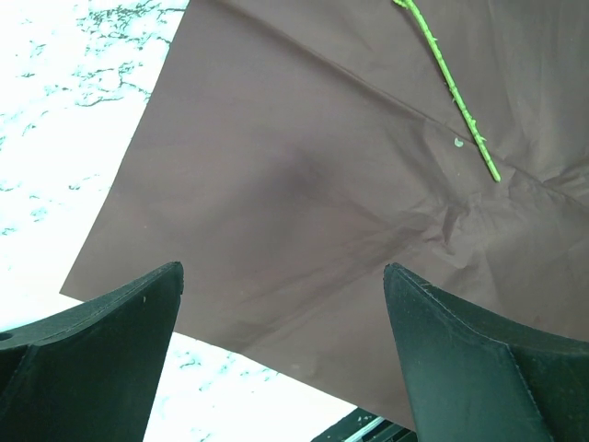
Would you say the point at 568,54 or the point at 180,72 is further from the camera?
the point at 568,54

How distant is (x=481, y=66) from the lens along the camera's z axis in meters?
0.323

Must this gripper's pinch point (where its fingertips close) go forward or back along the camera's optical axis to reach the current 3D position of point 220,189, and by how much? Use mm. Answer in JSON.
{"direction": "forward", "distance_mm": 166}

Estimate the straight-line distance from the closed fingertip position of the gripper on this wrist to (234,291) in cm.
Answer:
19.3

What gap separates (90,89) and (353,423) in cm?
39.3

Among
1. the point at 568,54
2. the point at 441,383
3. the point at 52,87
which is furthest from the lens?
the point at 568,54

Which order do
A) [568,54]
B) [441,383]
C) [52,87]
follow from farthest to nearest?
[568,54] > [52,87] > [441,383]

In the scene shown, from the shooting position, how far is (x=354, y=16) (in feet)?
1.004

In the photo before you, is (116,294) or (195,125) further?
(195,125)

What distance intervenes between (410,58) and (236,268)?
24.3cm

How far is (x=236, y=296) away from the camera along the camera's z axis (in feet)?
1.087

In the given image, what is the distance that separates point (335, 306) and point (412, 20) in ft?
0.869

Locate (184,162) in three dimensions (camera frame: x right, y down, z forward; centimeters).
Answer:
(-9.7, -5.4, 30.9)

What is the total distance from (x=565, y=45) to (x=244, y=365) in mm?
421

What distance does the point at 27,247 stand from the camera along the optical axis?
0.308m

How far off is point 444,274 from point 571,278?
135 millimetres

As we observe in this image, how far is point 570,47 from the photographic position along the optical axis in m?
0.329

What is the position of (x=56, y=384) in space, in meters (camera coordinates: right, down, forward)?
(-0.049, 0.032, 0.073)

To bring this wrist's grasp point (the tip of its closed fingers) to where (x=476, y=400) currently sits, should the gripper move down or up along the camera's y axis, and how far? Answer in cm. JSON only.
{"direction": "down", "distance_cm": 1.8}

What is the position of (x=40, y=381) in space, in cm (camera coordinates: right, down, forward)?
(-4.9, 3.0, 6.8)

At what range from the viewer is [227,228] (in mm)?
321

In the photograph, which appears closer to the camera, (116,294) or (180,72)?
(116,294)

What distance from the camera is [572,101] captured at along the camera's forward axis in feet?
1.105

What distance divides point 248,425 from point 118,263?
20.0cm

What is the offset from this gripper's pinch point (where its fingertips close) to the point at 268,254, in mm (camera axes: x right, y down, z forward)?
(-20, 8, 179)

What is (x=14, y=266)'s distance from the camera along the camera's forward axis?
0.309m

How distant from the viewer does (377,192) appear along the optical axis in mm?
330
